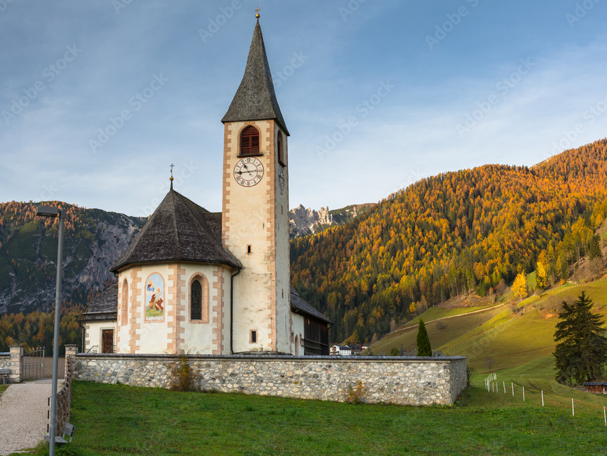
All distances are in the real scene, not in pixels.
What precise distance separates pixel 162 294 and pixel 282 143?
1424cm

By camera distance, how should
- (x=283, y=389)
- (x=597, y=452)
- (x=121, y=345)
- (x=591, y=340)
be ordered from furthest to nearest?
(x=591, y=340) → (x=121, y=345) → (x=283, y=389) → (x=597, y=452)

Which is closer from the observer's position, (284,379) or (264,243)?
(284,379)

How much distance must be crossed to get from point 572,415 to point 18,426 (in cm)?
2082

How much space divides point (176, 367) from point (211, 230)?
41.5 ft

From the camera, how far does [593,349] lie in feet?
209

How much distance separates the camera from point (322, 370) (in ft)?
94.3

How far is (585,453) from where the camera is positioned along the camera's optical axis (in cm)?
1855

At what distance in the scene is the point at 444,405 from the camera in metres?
26.9

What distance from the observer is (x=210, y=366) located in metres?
30.1

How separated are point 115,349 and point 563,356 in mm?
49608

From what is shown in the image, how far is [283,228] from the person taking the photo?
137 ft

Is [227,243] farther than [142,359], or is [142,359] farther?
[227,243]

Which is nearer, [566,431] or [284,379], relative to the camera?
[566,431]

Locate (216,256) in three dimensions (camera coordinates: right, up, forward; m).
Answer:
(-5.36, -1.76, 36.88)

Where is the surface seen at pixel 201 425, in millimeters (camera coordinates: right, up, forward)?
(-3586, -6906, 21074)

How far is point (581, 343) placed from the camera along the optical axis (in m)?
64.6

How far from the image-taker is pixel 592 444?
1984 cm

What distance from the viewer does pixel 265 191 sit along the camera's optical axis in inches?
1578

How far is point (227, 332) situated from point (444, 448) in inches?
802

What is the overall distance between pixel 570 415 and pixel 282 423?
12.1 metres

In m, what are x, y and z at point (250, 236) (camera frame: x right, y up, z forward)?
(-3.45, -0.54, 39.43)

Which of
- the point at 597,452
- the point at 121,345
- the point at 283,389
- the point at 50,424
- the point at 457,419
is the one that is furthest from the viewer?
the point at 121,345
